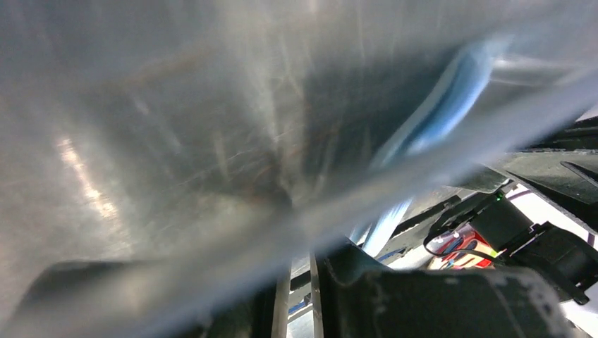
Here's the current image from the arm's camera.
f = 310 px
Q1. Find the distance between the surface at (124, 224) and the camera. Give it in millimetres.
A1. 100 millimetres

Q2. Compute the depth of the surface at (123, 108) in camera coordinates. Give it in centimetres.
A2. 7.1 centimetres

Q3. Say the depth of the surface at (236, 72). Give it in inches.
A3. 3.1 inches

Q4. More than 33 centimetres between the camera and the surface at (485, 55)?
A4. Nope

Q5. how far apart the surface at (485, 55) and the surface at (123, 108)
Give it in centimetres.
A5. 14.9 centimetres

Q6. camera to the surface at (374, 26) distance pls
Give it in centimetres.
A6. 9.3 centimetres

